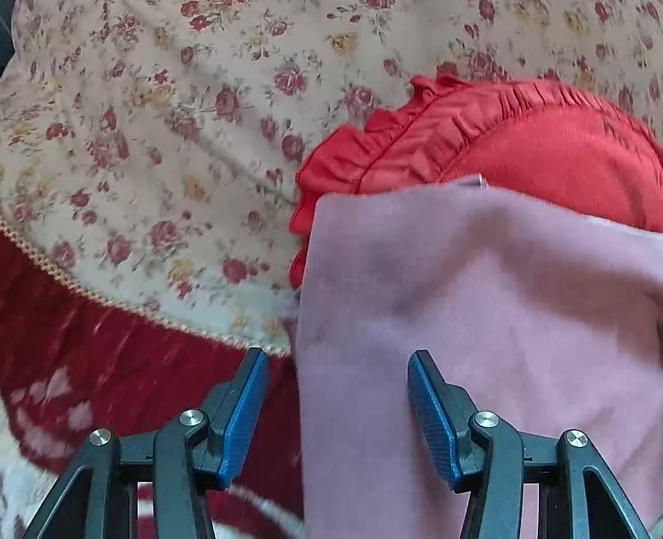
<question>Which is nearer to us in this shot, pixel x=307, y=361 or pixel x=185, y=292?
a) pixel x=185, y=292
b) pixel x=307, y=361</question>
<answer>b</answer>
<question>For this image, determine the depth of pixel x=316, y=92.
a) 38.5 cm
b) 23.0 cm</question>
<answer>b</answer>
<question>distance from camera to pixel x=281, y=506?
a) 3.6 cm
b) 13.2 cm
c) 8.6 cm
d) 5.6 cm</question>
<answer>b</answer>
